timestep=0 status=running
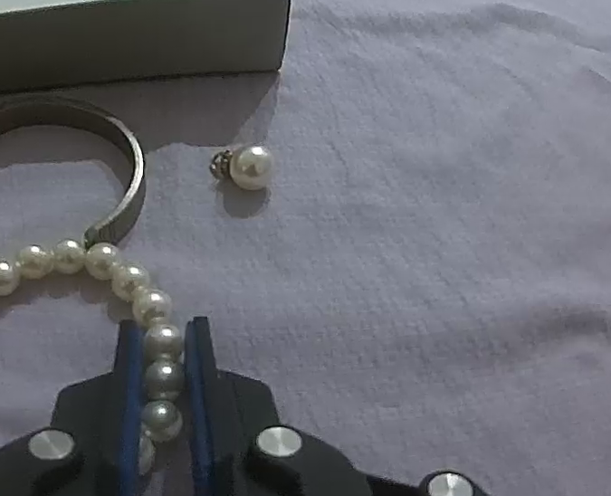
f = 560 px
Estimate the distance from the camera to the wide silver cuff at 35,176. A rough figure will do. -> 152 mm
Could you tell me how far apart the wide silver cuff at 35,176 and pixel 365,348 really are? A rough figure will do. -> 107 mm
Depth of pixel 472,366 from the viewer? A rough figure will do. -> 139 mm
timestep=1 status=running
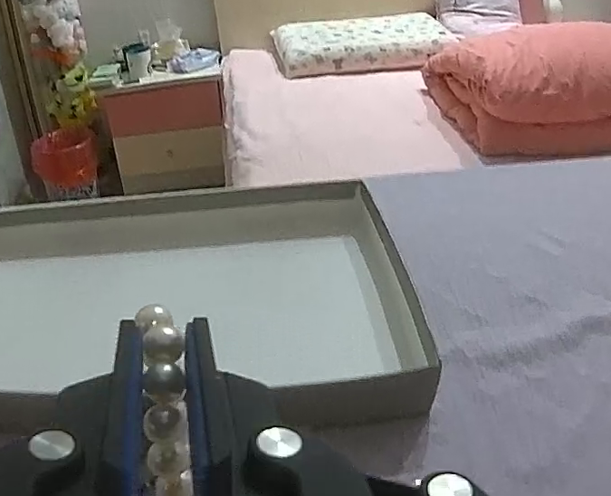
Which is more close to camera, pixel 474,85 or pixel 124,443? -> Pixel 124,443
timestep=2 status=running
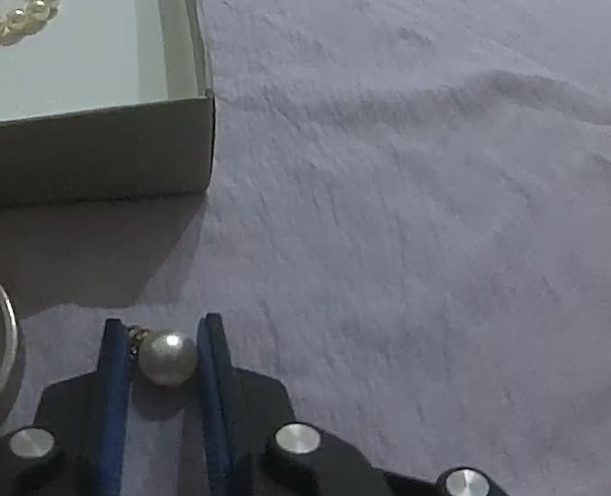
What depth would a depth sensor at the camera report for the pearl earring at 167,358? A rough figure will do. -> 118 mm
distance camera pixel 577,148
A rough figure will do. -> 197 mm
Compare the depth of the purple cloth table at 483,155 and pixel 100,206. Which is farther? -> The purple cloth table at 483,155
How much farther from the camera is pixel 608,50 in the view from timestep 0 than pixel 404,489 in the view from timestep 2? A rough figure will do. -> 170 mm
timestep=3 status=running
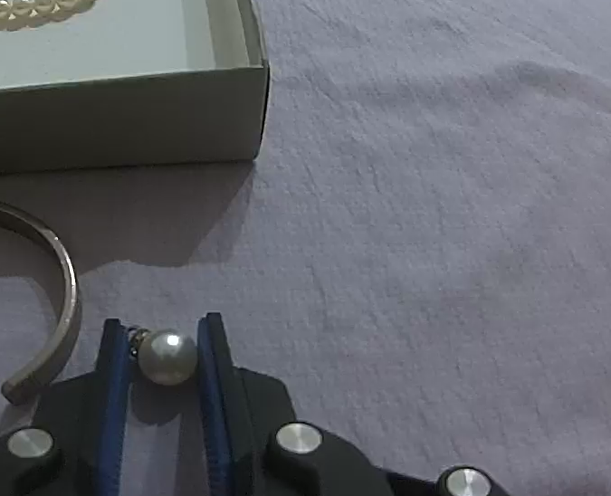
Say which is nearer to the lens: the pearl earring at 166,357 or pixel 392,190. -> The pearl earring at 166,357
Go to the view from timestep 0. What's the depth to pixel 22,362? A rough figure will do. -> 119 mm
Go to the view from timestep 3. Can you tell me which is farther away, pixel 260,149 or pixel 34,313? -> Pixel 260,149
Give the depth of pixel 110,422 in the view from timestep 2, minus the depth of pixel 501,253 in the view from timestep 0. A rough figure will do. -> -76 mm
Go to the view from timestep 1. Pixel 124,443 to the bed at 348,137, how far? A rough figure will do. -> 1351 mm
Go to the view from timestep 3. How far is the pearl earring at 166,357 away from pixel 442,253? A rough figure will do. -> 83 mm
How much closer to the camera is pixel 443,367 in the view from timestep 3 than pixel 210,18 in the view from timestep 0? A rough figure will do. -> 29 mm
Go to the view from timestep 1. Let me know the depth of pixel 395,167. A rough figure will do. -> 1236 mm
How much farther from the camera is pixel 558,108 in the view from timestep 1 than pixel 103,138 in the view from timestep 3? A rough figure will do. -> 1028 mm
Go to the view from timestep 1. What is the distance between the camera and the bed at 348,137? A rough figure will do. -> 1389 mm
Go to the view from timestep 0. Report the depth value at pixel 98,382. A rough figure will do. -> 94 mm
